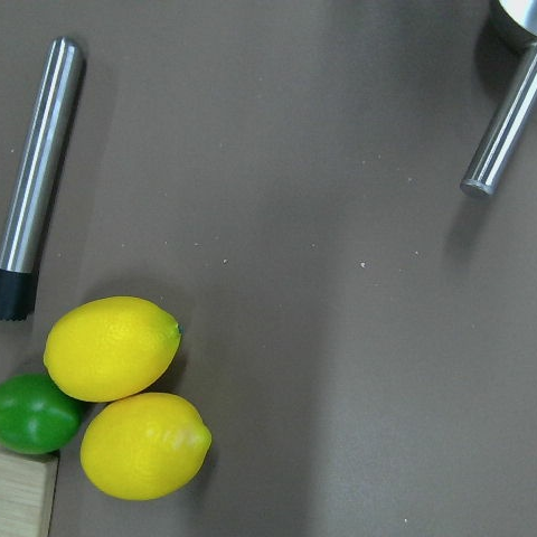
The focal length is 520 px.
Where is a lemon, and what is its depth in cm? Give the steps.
Pixel: (114, 344)
Edges: (47, 366), (178, 329)
Span in pixels = √((178 - 47)² + (366 - 329)²) = 136 px
Physical span ≈ 8.4 cm
Depth = focal length × physical span / span in pixels = 520 × 8.4 / 136 = 32.1 cm
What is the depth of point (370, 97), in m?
0.355
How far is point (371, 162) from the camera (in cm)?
35.5
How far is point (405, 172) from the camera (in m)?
0.352
